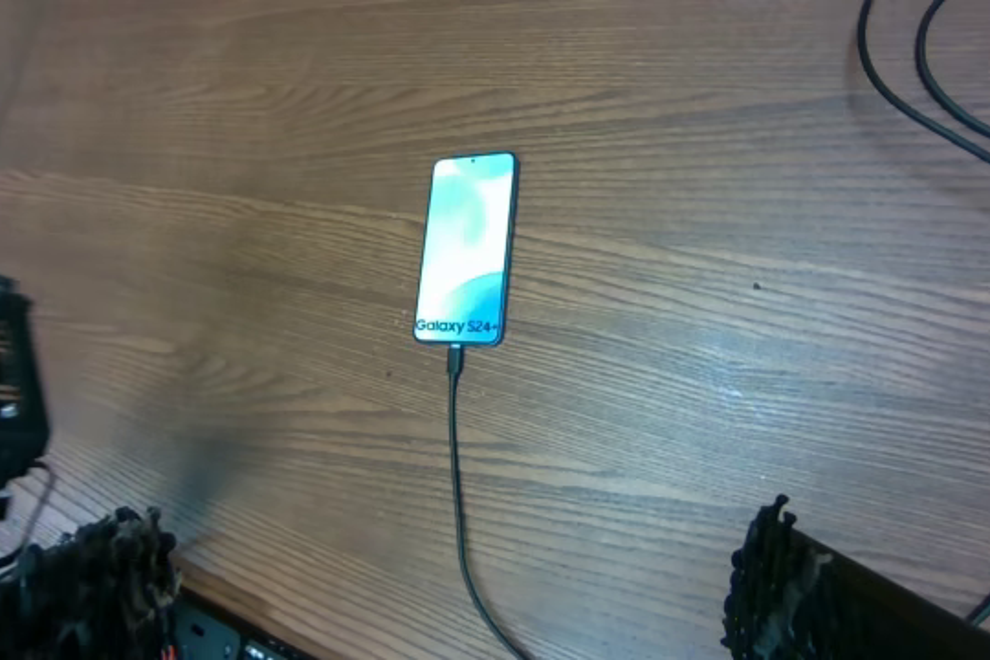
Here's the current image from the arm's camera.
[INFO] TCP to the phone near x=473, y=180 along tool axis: 423 millimetres.
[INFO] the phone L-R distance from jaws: 13 millimetres right.
